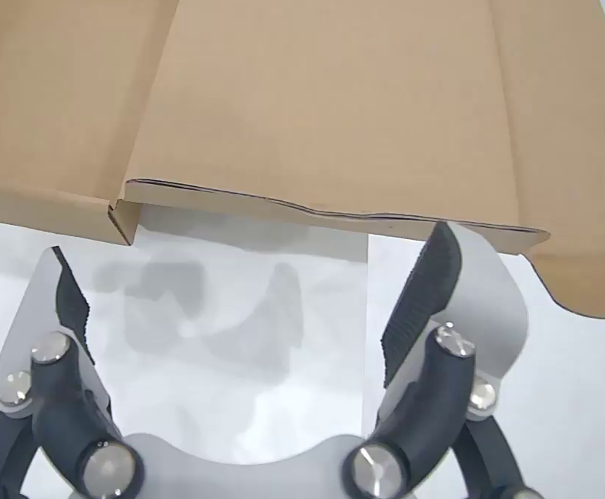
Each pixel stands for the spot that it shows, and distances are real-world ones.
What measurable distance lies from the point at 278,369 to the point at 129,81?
0.750ft

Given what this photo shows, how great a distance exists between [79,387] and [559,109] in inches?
9.88

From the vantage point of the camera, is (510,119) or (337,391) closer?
(510,119)

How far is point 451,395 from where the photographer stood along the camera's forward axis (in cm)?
7.5

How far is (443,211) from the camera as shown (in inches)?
7.44

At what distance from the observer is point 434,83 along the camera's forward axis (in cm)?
20.6

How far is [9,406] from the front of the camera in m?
0.074

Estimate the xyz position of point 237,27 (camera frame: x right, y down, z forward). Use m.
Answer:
(-0.039, -0.131, 0.197)

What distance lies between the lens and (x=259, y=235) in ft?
0.818

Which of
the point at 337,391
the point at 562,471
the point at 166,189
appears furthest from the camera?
the point at 562,471

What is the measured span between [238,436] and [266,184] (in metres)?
0.149

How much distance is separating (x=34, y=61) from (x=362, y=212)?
26.4 cm

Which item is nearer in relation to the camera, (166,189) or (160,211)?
(166,189)

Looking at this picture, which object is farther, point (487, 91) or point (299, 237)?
point (299, 237)

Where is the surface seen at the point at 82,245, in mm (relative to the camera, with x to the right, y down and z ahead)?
(-144, 0, 221)

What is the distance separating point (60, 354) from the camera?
0.074 meters

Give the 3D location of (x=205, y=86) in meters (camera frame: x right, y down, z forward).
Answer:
(-0.054, -0.088, 0.185)

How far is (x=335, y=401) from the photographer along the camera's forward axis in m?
0.239

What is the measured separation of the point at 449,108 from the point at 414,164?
0.143ft

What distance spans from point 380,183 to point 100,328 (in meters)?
0.186

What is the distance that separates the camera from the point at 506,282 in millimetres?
87

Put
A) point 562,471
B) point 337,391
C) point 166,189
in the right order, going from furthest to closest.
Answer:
1. point 562,471
2. point 337,391
3. point 166,189

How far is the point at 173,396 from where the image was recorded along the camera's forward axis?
21.8 centimetres
